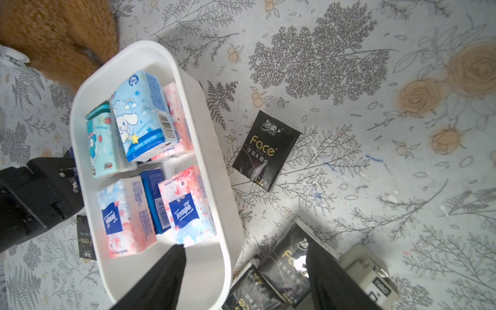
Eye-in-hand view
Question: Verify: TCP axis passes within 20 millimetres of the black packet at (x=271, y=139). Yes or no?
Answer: no

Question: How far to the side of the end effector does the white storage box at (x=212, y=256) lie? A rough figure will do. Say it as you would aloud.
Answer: left by forty-two millimetres

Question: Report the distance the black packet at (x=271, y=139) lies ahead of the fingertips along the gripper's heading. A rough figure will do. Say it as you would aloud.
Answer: ninety-three millimetres

